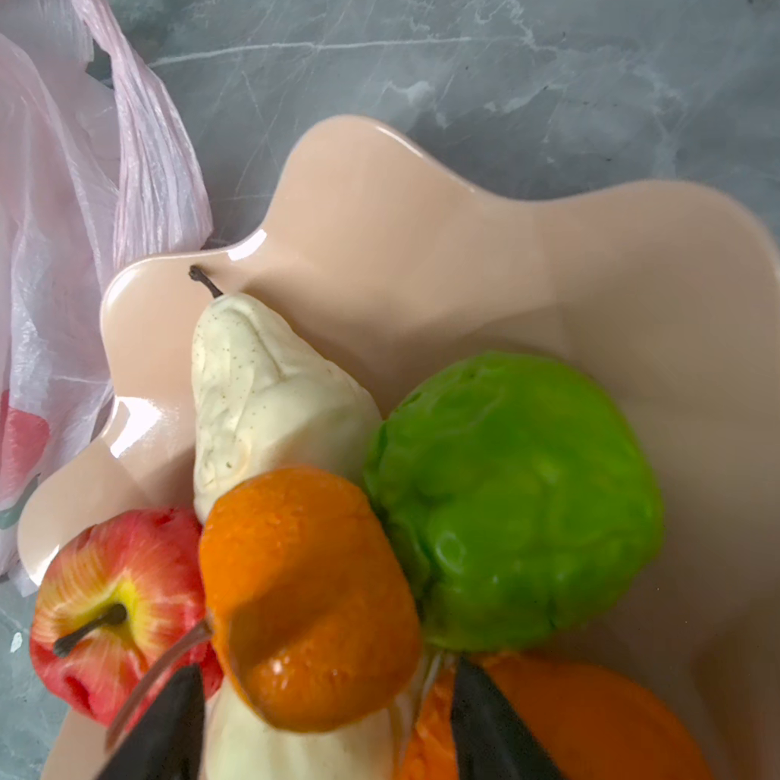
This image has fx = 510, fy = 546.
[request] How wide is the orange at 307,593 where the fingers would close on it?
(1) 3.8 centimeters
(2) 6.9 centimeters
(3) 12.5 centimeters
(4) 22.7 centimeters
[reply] 1
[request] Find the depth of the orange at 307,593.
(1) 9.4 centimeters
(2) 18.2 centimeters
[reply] 1
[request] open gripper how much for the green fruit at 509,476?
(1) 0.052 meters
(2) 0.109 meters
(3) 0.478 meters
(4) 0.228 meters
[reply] 1
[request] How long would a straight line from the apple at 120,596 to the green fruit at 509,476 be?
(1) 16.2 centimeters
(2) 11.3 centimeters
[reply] 2
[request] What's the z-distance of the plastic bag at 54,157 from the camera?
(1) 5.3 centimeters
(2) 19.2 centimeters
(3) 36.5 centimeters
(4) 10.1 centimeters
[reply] 2
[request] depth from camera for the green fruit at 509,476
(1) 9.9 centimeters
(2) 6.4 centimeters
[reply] 1
